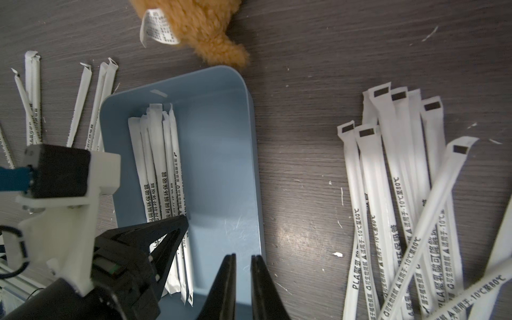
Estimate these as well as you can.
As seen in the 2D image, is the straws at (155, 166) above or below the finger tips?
Above
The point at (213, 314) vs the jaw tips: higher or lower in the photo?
Lower
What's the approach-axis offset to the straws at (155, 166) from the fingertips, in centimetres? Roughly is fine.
About 14 cm
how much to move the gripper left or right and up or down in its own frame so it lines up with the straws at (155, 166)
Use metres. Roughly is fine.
Left 0.12 m, down 0.02 m
